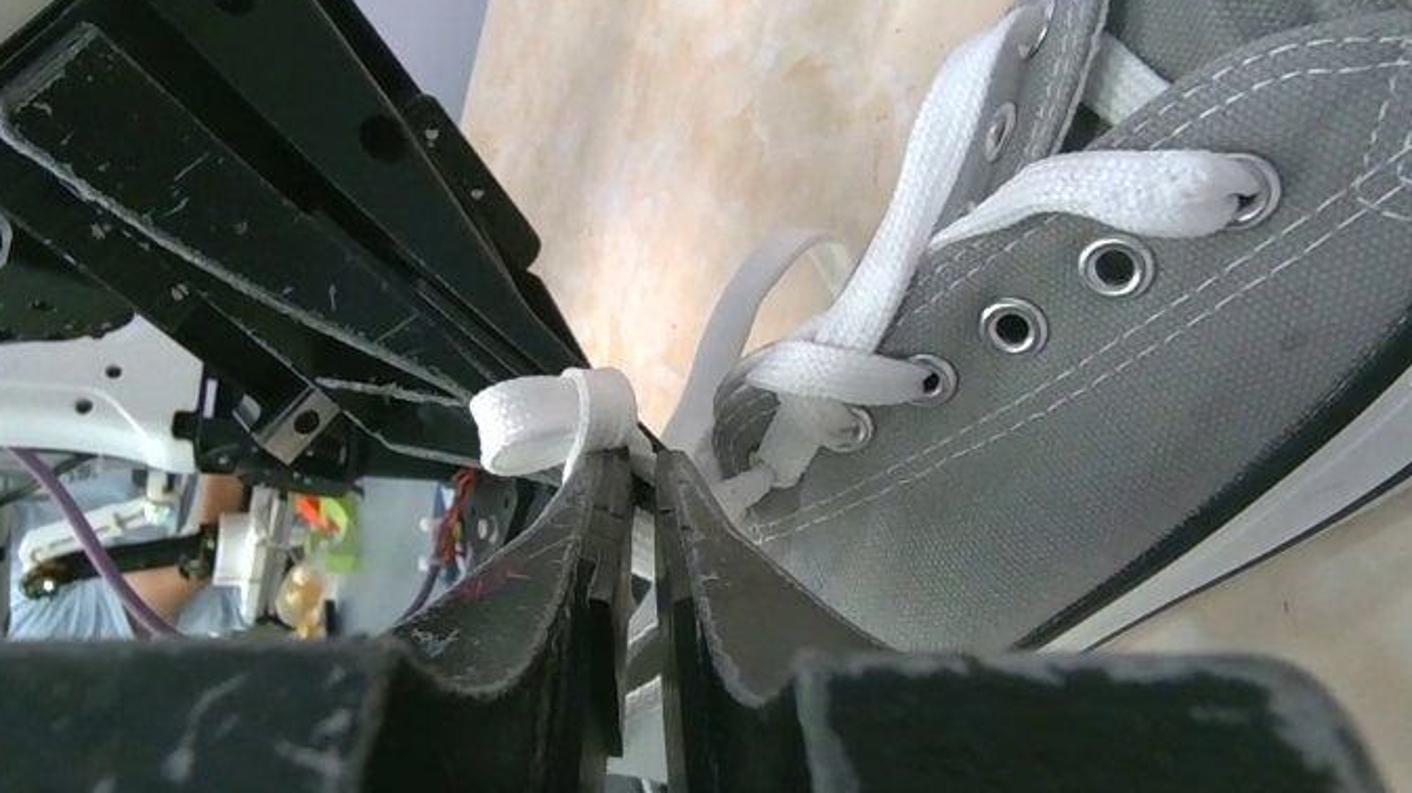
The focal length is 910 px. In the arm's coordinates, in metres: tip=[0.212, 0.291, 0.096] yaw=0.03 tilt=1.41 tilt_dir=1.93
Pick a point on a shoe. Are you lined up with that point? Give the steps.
Shoe: pixel (1188, 319)
Where the gripper would land if it went straight down: (776, 486)
Error right in the picture ≈ 0.068 m
Error up in the picture ≈ 0.012 m
Picture right, in the arm's axes = (cos(yaw), sin(yaw)) = (cos(0.03), sin(0.03)) = (1.000, 0.030)
Picture up, in the arm's axes = (-sin(yaw), cos(yaw)) = (-0.030, 1.000)
Move = error right * picture right + error up * picture up = 0.068 * (1.000, 0.030) + 0.012 * (-0.030, 1.000) = (0.068, 0.014) m
Target = tip + move = (0.212, 0.291) + (0.068, 0.014) = (0.280, 0.305) m
Length of the move = sqrt(0.068^2 + 0.014^2) = 0.069 m
Lined up (within 0.02 m)? 0.069 >= 0.02, so no
